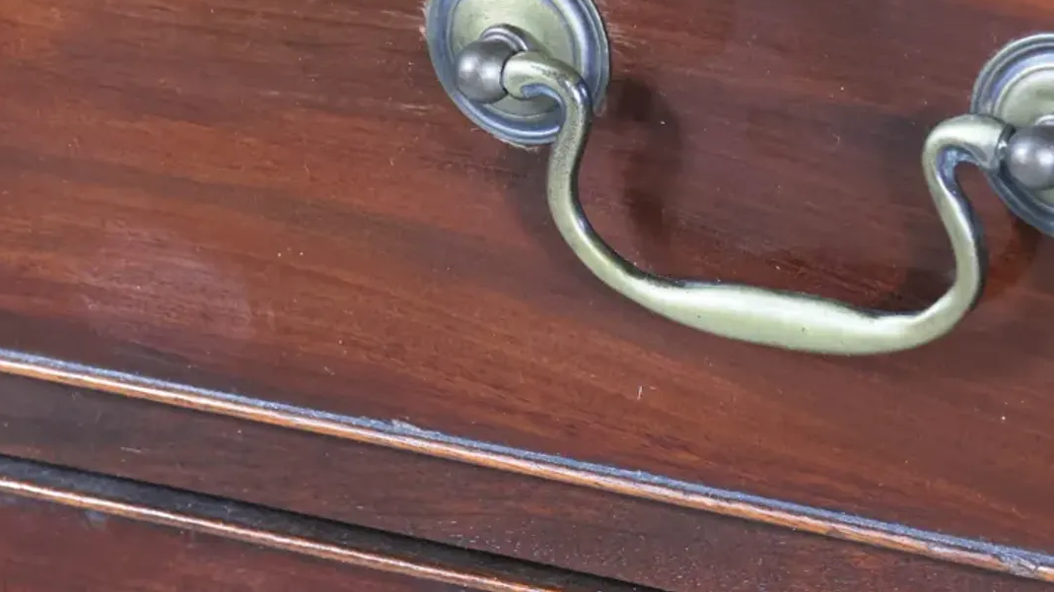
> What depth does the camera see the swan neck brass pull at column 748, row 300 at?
Approximately 38.3cm.
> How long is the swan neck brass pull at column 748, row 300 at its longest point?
Approximately 8.9cm.
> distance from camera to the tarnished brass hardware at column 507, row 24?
Approximately 39.1cm.
